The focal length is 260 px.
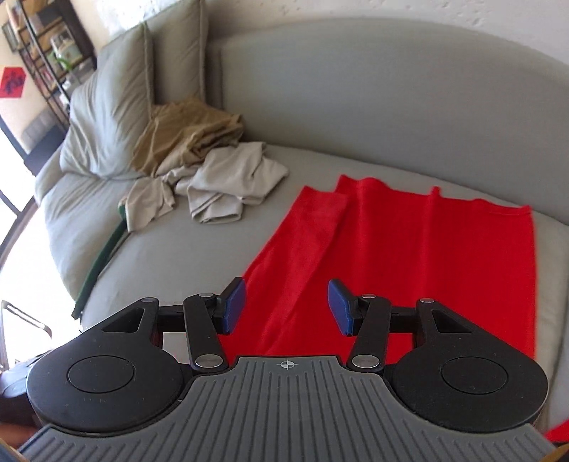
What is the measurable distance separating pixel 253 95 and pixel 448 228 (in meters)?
0.511

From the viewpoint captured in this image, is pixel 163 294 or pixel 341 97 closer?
pixel 163 294

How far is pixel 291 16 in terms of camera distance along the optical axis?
50.0 centimetres

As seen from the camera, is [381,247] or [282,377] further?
[381,247]

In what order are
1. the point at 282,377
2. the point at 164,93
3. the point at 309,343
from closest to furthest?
the point at 282,377, the point at 309,343, the point at 164,93

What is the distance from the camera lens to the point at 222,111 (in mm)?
650

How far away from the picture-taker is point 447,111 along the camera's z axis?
35.8 centimetres

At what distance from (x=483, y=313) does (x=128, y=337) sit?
359mm

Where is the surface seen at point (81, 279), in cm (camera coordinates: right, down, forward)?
(-48.9, 12.9, 46.6)

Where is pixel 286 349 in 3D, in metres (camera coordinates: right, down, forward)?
(-0.007, 0.151, 0.298)

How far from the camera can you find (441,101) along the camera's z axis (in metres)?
0.357

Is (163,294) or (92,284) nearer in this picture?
(163,294)

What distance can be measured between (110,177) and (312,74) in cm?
69.0

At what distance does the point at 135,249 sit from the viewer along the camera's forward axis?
1.565 ft

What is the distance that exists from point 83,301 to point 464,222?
2.400 feet

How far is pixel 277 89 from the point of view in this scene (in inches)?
21.18

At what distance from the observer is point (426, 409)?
0.039 metres

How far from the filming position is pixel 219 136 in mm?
557

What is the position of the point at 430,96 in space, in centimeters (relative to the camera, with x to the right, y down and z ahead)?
(23.4, -21.6, 36.4)

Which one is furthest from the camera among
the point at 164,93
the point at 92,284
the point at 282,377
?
the point at 164,93

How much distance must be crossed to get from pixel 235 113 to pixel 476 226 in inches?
23.72

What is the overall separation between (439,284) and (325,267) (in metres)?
0.159

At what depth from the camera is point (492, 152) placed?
0.337 meters
